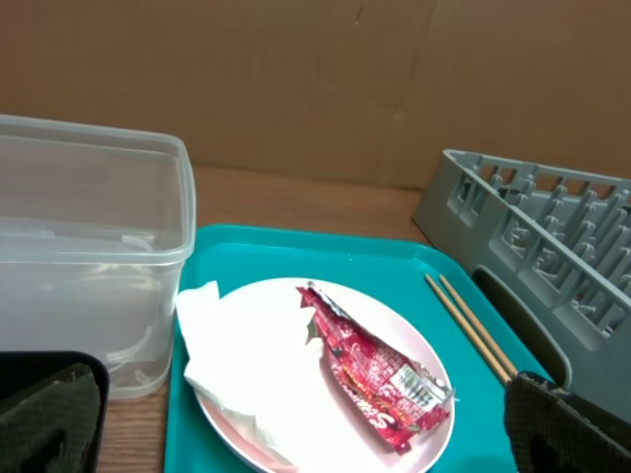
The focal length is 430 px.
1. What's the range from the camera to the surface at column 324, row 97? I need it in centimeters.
58.5 cm.
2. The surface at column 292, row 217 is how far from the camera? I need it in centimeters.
53.0 cm.
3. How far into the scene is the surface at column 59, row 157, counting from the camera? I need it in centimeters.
34.8 cm.
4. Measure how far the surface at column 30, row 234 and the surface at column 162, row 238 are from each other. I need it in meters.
0.114 m.
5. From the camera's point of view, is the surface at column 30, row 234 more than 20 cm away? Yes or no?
Yes.
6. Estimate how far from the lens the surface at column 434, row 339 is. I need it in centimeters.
38.3 cm.
